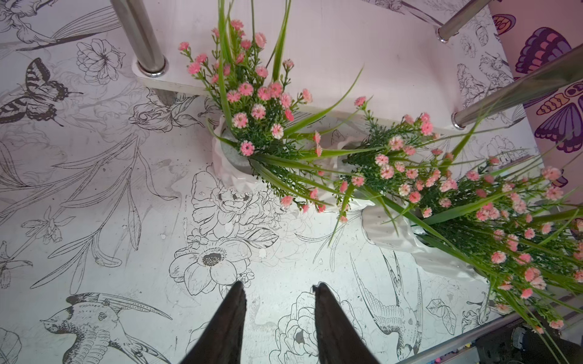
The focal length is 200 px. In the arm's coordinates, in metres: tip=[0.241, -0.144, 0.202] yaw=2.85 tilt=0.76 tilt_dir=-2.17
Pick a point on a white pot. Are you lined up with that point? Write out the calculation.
White pot: at (233, 170)
Where the gripper would land, going straight down: (241, 255)
Offset right in the picture ≈ -0.020 m
Offset up in the picture ≈ 0.084 m
Picture right, in the arm's axes = (cos(yaw), sin(yaw)) = (cos(2.85), sin(2.85)) = (-0.958, 0.287)
Picture up, in the arm's axes = (-sin(yaw), cos(yaw)) = (-0.287, -0.958)
Move = offset right × picture right + offset up × picture up = -0.020 × (-0.958, 0.287) + 0.084 × (-0.287, -0.958) = (-0.005, -0.086) m
New position = tip + move = (0.241, -0.144) + (-0.005, -0.086) = (0.236, -0.230) m
Length of the move = √((-0.005)² + (-0.086)²) = 0.086 m
Lined up (within 0.02 m)? 0.086 ≥ 0.02, so no
